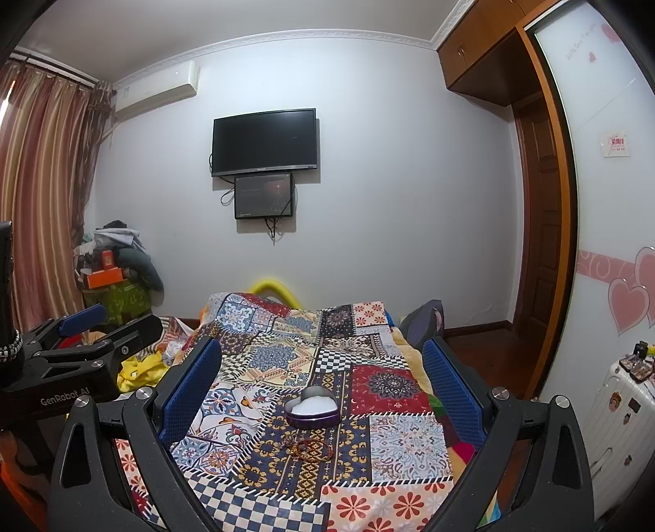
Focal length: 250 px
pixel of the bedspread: (x=409, y=446)
